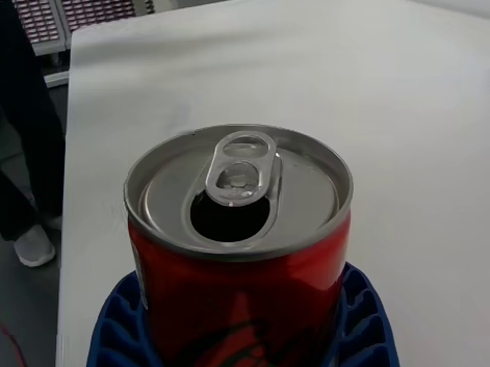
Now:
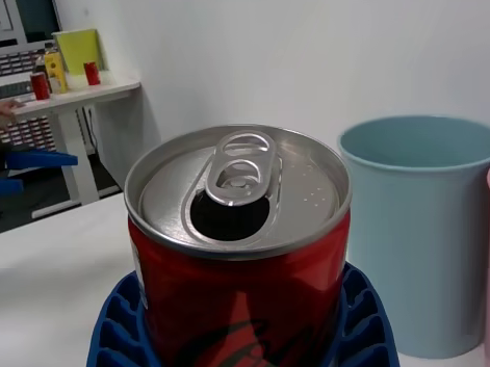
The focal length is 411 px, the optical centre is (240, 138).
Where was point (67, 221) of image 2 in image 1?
[165, 17]
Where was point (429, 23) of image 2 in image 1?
out of view
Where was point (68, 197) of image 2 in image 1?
hidden
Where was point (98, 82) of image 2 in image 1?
out of view
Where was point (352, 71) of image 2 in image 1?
out of view
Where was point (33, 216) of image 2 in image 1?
hidden
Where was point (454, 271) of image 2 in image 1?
out of view
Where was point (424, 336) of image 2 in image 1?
out of view
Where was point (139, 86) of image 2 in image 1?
out of view
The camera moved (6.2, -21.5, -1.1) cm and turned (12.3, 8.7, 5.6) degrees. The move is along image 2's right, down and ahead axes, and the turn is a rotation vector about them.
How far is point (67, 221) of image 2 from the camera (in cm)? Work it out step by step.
In image 1: (165, 17)
Lens distortion: small
Corrected for the turn = (165, 17) rotated by (-12.3, -8.7, -5.6) degrees = (95, 116)
Disparity in y = 116 - 221 = -105 px
Pixels from centre = 116 - 138 = -22 px
Depth = (focal length × move down - pixels from centre × move ahead) / disparity = (411 × (-21.5) - (-22) × (-1.1)) / (-105) = (-8836.5 - 24.2) / (-105) = -8860.7 / (-105) = 84.4 cm
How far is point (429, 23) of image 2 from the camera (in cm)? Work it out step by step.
In image 1: out of view, so can't triangulate
Depth ≈ 48.7 cm
